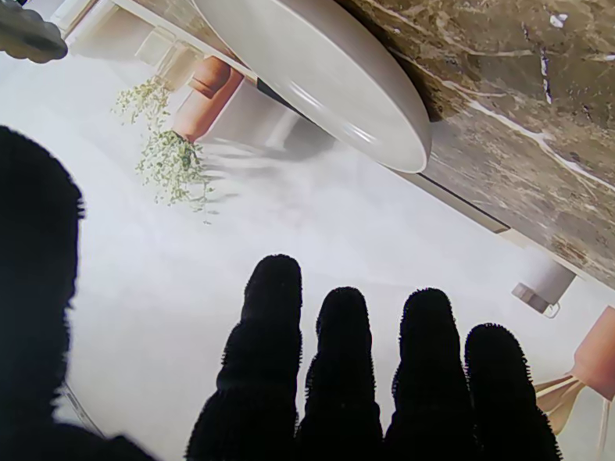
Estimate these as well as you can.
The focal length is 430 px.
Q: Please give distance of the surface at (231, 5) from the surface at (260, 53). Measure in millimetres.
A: Measured point to point, the surface at (231, 5) and the surface at (260, 53) are 69 mm apart.
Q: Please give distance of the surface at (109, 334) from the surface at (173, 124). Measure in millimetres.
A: Measured point to point, the surface at (109, 334) and the surface at (173, 124) are 402 mm apart.
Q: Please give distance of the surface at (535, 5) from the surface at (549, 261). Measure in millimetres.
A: Measured point to point, the surface at (535, 5) and the surface at (549, 261) are 488 mm apart.
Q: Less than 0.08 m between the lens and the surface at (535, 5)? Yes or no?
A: No.
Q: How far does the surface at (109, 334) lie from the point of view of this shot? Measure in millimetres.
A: The surface at (109, 334) has a depth from the camera of 747 mm.
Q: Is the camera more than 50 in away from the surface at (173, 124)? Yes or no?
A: No.
